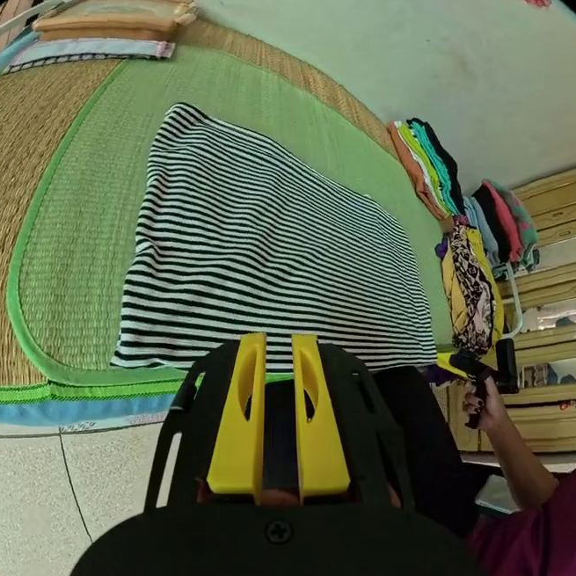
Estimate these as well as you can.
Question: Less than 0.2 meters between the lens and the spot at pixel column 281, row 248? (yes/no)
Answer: no

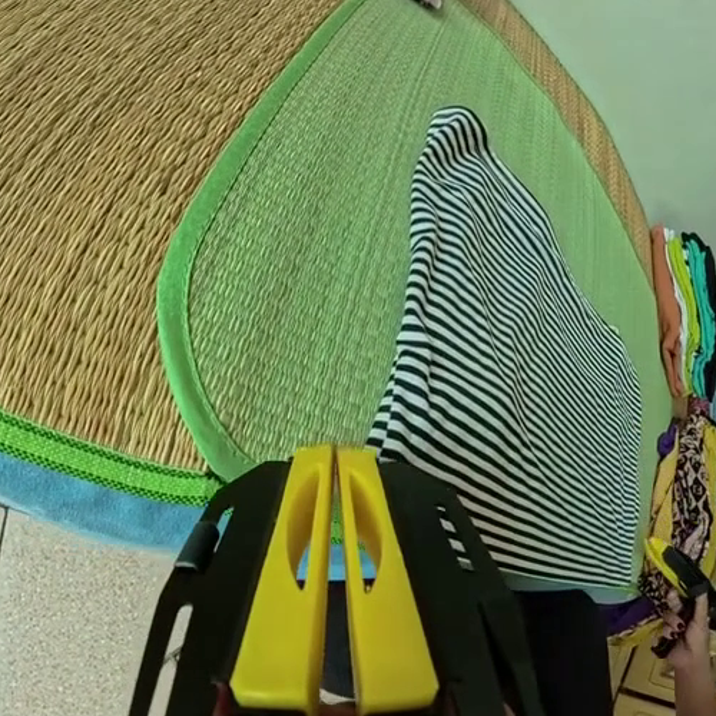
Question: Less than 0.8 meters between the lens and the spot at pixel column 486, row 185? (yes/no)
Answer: yes

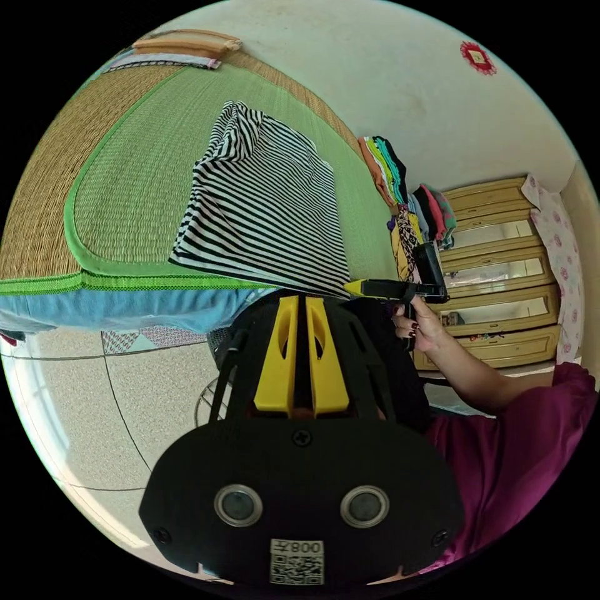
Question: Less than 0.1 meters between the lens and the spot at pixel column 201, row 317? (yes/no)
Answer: no

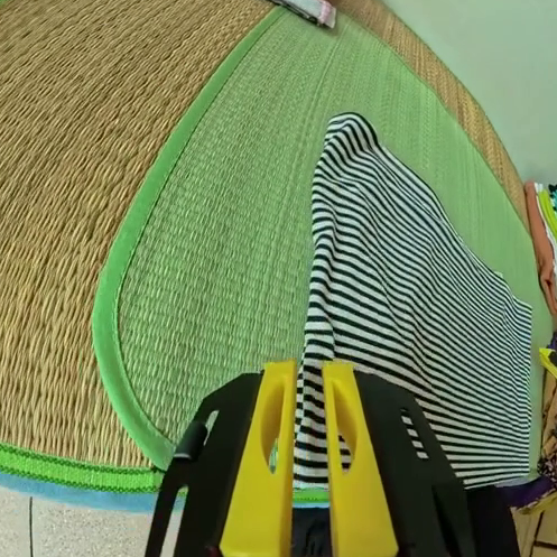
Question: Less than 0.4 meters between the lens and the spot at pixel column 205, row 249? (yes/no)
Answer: yes

